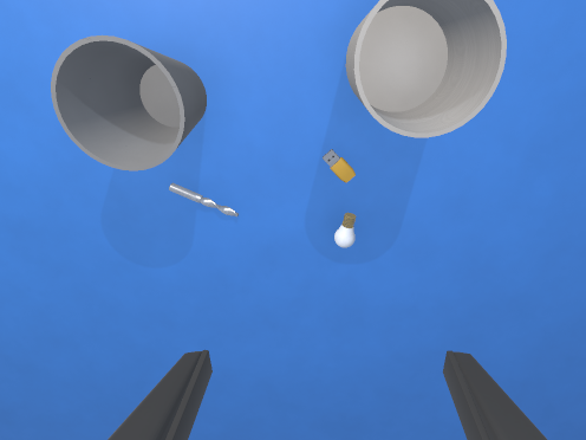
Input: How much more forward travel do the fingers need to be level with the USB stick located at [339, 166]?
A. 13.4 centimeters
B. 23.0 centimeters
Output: B
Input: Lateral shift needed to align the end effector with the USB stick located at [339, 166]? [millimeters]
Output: right: 12 millimeters
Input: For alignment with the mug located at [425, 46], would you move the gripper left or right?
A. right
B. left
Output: A
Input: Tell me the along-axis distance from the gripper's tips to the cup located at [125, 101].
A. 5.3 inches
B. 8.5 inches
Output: B
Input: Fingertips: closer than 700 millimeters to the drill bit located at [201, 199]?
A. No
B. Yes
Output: B
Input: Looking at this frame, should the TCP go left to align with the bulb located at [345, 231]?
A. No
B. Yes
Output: A
